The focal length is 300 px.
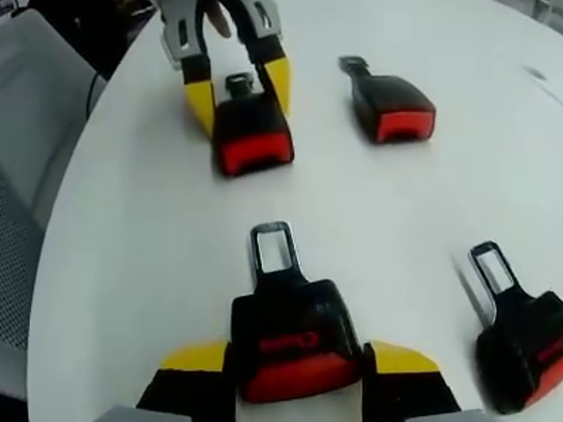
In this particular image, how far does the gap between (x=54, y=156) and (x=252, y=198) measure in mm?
364

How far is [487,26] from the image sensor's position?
16.56 inches

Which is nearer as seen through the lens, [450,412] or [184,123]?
[450,412]

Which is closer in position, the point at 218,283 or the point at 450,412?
the point at 450,412

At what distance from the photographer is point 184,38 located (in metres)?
0.195

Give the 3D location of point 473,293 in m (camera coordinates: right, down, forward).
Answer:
(0.099, 0.042, 0.127)

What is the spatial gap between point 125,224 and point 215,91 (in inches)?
6.65

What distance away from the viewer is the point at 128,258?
167 mm

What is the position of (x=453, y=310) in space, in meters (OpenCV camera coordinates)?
(0.085, 0.049, 0.124)

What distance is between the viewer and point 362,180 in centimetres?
18.4

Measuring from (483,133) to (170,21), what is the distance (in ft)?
0.880

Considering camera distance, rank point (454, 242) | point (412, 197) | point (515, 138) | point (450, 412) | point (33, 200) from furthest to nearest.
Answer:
point (33, 200) → point (515, 138) → point (412, 197) → point (454, 242) → point (450, 412)

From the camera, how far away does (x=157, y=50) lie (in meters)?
0.429

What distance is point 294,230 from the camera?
6.57 inches

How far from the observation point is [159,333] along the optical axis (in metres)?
0.135

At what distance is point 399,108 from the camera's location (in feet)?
0.608

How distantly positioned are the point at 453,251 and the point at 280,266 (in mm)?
95

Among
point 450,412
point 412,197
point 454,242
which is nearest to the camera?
point 450,412

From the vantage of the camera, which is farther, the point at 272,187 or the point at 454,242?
the point at 272,187

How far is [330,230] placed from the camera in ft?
0.538

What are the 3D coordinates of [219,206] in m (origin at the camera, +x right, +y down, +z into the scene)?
(-0.038, -0.003, 0.185)

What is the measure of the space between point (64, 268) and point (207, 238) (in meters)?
0.113

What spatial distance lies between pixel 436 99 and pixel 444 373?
0.231m
